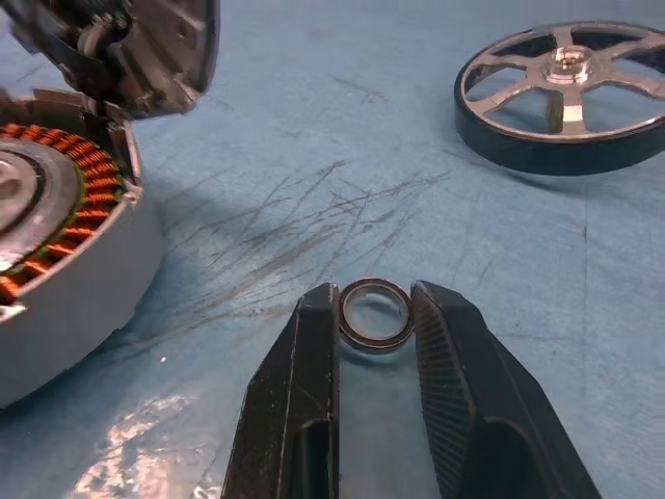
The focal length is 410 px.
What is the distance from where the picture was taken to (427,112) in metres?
0.19

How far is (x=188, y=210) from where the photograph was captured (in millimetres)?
139

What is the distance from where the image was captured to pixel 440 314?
8.1 centimetres

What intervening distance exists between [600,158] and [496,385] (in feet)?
0.36

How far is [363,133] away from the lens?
0.17 metres

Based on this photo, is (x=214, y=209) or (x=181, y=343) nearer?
(x=181, y=343)

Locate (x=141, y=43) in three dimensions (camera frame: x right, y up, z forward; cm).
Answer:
(-4.1, 4.5, 8.9)

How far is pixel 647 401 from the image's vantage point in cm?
10.0

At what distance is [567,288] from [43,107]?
16.7cm

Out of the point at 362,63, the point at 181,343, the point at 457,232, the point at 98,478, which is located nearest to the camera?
the point at 98,478

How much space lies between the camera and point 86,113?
0.12 meters

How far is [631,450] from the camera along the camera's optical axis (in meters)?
0.09

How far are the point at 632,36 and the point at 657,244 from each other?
90mm

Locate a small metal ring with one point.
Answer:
(374, 314)

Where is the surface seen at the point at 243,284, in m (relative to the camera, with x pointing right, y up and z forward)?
(-0.024, -0.010, 0.120)

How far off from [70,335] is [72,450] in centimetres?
2.6

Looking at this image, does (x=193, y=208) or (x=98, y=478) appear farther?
(x=193, y=208)

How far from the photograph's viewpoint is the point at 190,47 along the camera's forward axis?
80mm
